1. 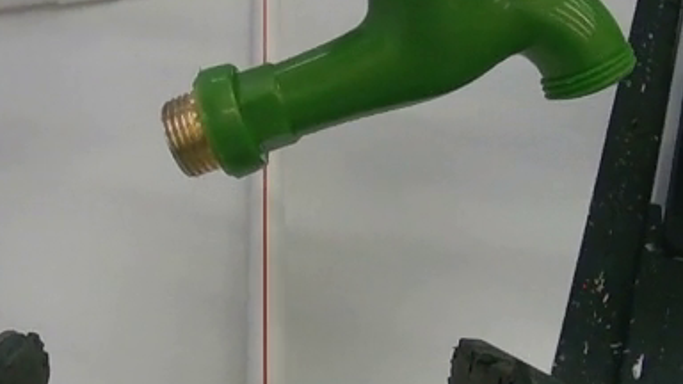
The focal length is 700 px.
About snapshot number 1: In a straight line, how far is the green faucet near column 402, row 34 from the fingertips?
The gap is 7.7 centimetres.
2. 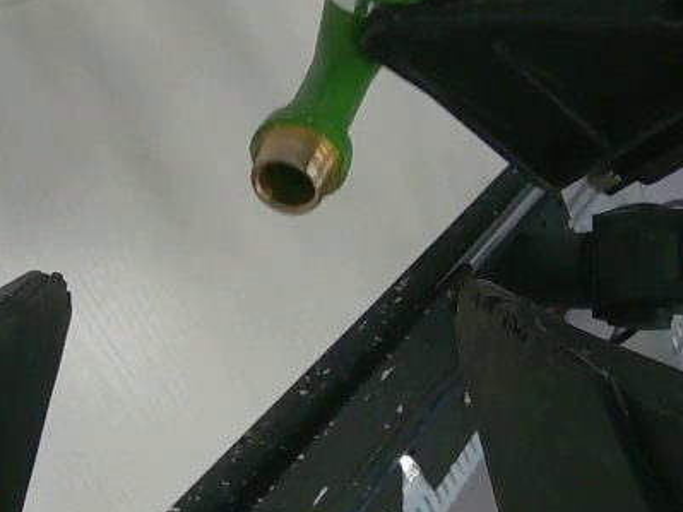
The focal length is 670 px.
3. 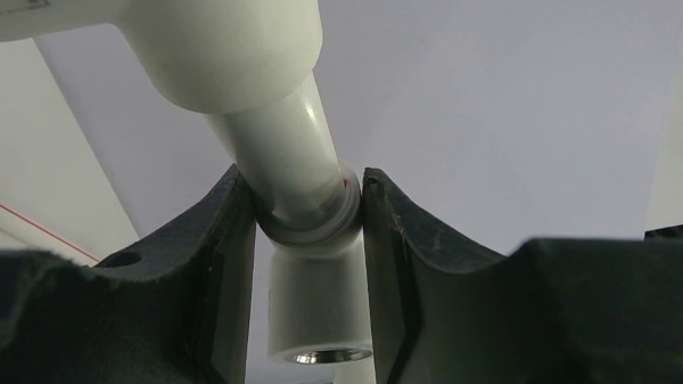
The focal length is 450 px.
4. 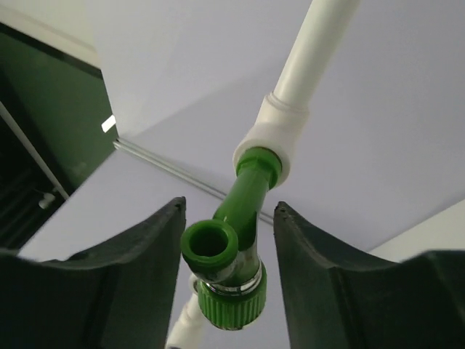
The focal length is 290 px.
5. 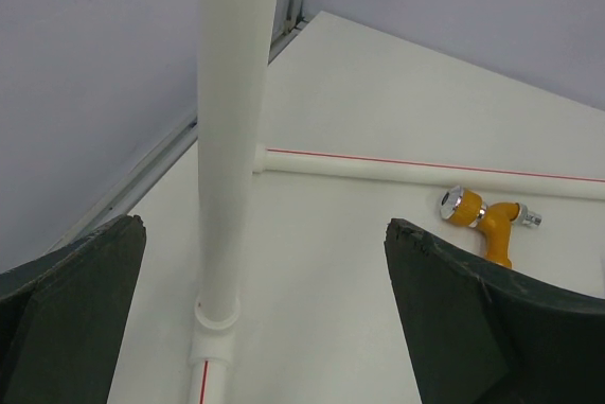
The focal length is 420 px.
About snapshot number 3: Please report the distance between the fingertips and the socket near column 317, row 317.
Something like 4.2 centimetres.
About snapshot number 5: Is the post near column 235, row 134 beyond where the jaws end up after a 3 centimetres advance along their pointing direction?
yes
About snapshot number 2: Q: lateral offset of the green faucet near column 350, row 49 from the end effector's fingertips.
My estimate is 2.6 centimetres to the right.
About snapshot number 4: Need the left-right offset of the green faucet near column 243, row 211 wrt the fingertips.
Maybe 0.7 centimetres to the right.
